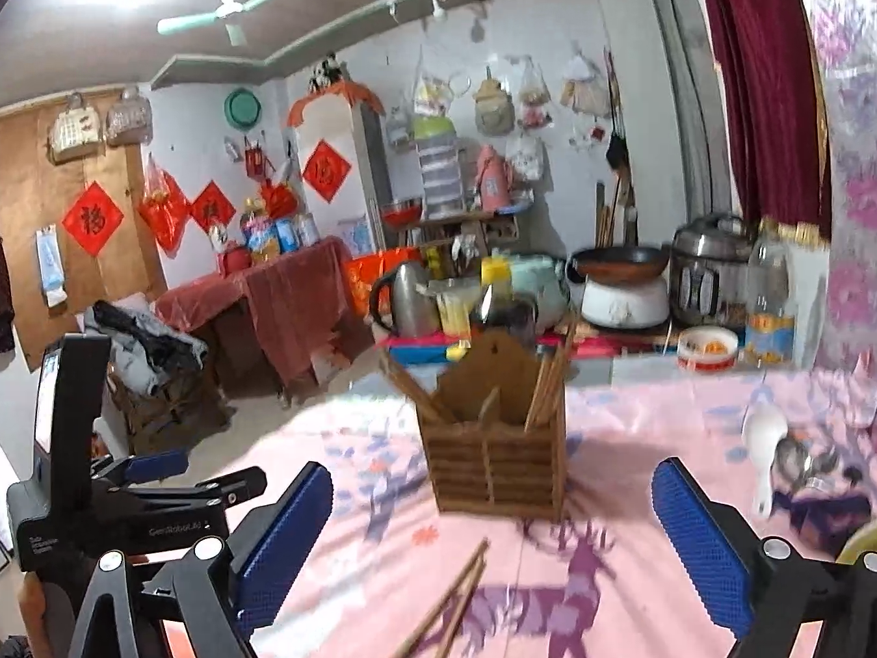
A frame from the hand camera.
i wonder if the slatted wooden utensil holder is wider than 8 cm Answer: Yes
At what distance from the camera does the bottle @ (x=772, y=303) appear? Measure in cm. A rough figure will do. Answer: About 61 cm
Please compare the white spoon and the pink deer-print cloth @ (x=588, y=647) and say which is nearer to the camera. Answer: The pink deer-print cloth
